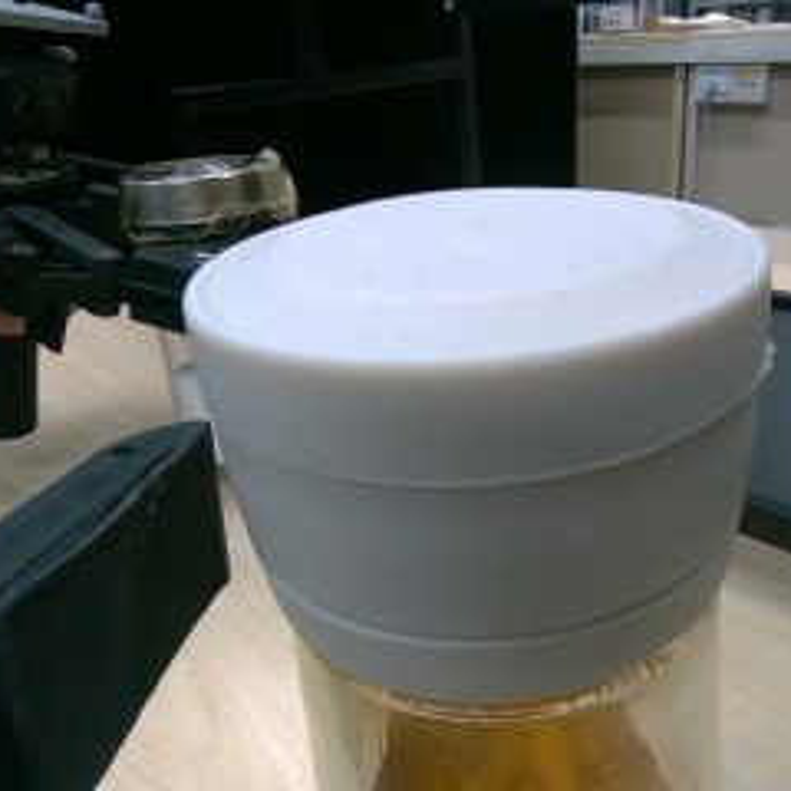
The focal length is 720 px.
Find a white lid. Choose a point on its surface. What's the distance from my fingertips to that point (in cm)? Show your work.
Where the fingertips would meet: at (555, 450), depth ≈ 11.2 cm
White lid: at (482, 337), depth ≈ 5.6 cm
Forward = object depth - fingertip depth = 5.6 - 11.2 = -5.6 cm
Right of the fingertips ≈ -1.0 cm
Down from the fingertips ≈ -1.3 cm
Total distance = √(forward² + right² + down²) = √((-5.6)² + (-1.0)² + (-1.3)²) = 5.8 cm
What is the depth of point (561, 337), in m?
0.055
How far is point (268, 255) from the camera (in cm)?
7.5
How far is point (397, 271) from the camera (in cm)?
6.9
